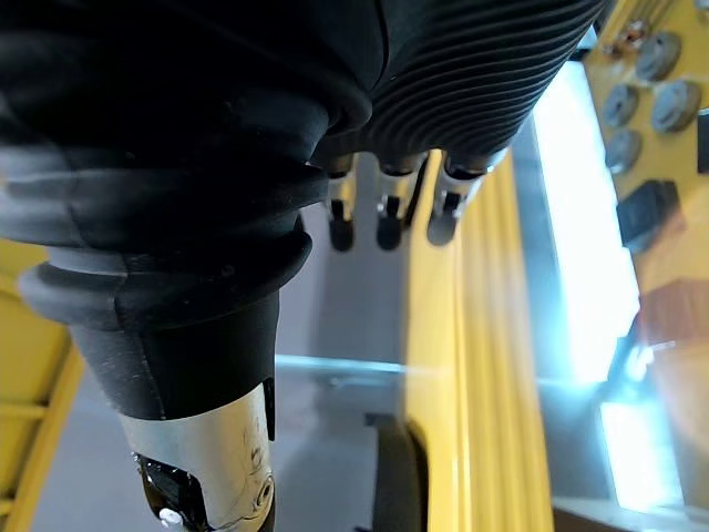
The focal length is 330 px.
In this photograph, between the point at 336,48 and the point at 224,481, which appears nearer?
the point at 336,48

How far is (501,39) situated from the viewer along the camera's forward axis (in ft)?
0.215

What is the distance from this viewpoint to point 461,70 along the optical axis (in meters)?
0.073

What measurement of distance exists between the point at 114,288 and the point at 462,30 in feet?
0.251

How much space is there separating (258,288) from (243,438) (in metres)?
0.048

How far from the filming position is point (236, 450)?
8.8 centimetres

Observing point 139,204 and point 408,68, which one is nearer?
point 139,204

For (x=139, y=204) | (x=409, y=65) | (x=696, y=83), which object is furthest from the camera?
(x=696, y=83)

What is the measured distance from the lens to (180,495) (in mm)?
85

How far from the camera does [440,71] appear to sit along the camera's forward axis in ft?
0.240

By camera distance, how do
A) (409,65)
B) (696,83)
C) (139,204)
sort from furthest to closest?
(696,83) → (409,65) → (139,204)

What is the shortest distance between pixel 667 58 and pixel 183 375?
2.727 ft

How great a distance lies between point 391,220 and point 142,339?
0.435ft

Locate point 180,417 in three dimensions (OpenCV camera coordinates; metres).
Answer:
(-0.039, 0.032, 0.079)

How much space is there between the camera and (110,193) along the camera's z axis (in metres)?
0.048

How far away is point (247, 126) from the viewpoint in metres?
0.054

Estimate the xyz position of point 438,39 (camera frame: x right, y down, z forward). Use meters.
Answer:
(0.017, -0.045, 0.063)

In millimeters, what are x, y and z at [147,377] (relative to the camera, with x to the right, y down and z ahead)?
(-42, 21, 71)

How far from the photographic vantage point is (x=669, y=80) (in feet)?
1.788

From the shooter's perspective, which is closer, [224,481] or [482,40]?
[482,40]

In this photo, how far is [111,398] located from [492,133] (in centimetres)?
12.0

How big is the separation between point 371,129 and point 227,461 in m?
0.097

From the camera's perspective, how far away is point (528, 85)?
0.262 ft
